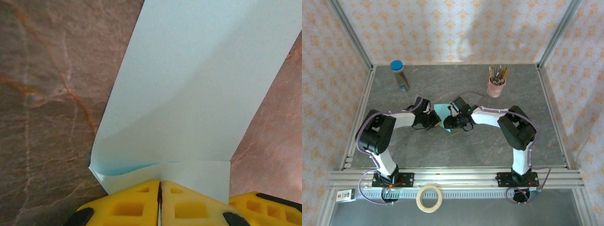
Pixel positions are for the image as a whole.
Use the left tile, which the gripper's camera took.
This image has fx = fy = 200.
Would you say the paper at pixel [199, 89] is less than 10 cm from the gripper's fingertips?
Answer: Yes
